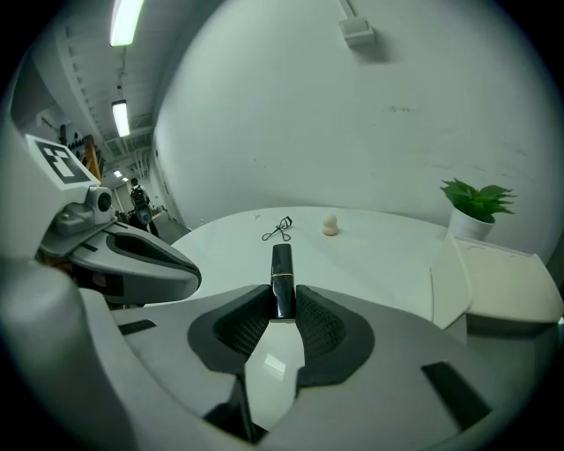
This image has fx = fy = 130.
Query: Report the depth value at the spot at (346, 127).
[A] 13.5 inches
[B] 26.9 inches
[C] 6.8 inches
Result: [A] 13.5 inches
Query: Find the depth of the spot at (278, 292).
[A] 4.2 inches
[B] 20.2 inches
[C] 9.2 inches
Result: [A] 4.2 inches
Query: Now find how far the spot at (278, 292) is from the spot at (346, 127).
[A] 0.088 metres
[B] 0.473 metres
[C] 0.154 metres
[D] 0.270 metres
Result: [B] 0.473 metres
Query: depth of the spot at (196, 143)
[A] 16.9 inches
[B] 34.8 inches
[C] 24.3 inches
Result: [B] 34.8 inches
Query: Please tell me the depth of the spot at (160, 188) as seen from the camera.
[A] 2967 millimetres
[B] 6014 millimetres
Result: [A] 2967 millimetres
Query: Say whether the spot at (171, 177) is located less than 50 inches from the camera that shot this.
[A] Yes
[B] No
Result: [B] No
